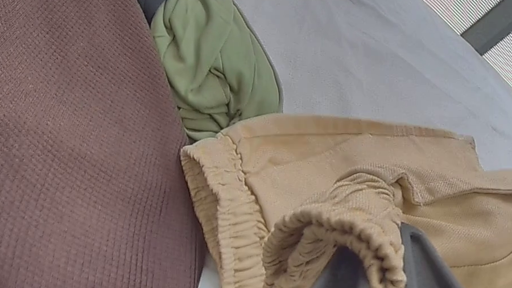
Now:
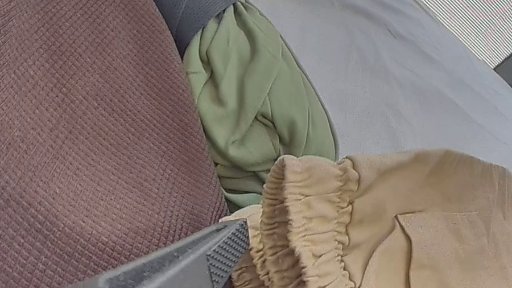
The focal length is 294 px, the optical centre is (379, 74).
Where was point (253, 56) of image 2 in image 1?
[208, 21]
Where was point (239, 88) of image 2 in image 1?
[196, 47]
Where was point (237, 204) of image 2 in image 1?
[195, 139]
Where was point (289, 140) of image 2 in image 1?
[237, 89]
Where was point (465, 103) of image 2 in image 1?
[420, 65]
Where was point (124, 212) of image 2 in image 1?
[110, 136]
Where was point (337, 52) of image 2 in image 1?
[290, 16]
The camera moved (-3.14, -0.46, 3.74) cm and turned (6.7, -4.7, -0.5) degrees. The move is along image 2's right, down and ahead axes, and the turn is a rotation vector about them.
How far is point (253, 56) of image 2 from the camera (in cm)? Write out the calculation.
In image 1: (208, 21)
Lens distortion: too large to triangulate
Depth by eye: about 16.4 cm
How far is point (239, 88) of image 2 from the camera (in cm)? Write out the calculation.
In image 1: (196, 47)
Lens distortion: too large to triangulate
Depth by eye: about 14.6 cm
